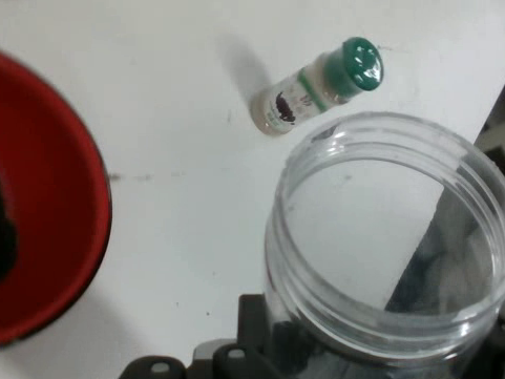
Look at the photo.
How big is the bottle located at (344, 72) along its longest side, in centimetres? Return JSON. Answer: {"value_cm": 10.6}
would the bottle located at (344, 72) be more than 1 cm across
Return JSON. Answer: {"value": true}
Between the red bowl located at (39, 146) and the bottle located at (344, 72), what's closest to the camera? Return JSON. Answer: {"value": "red bowl"}
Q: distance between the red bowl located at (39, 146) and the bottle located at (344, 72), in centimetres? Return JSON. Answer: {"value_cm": 19.7}
